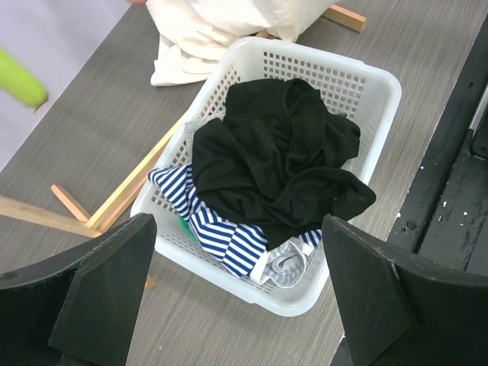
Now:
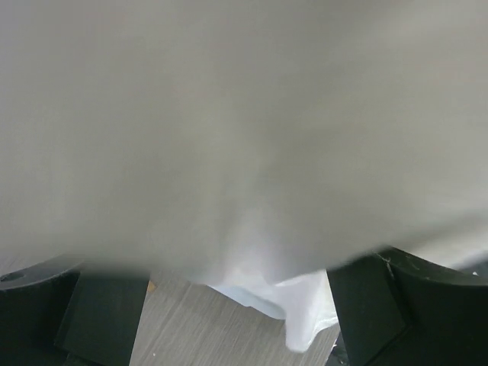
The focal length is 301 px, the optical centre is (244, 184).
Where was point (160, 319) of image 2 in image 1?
[165, 312]
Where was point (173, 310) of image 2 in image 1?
[178, 303]
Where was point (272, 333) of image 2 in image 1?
[279, 325]
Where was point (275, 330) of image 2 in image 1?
[283, 322]
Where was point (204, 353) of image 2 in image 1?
[210, 345]
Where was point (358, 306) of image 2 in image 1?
on the gripper
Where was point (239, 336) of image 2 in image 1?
[246, 329]
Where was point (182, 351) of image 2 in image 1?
[188, 344]
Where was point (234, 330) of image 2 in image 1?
[240, 322]
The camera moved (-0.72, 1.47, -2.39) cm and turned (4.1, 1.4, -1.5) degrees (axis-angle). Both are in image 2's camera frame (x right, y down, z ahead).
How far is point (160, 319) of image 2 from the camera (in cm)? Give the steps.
In image 1: (165, 312)
Lens distortion: small
Corrected for the turn = (165, 312) rotated by (-4.1, -1.4, 1.5) degrees = (150, 337)
Disparity in y = 337 - 319 = 18 px
Pixels from centre = 337 - 184 = 153 px
Depth = (focal length · move down - pixels from centre · move ahead) / disparity = (301 · 1.47 - 153 · (-2.39)) / 18 = (442.47 - (-365.67)) / 18 = 808.14 / 18 = 44.9 cm
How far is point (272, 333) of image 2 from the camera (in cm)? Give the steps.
In image 1: (279, 325)
Lens distortion: small
Corrected for the turn = (279, 325) rotated by (-4.1, -1.4, 1.5) degrees = (269, 353)
Disparity in y = 353 - 333 = 20 px
Pixels from centre = 353 - 184 = 169 px
Depth = (focal length · move down - pixels from centre · move ahead) / disparity = (301 · 1.47 - 169 · (-2.39)) / 20 = (442.47 - (-403.91)) / 20 = 846.38 / 20 = 42.3 cm
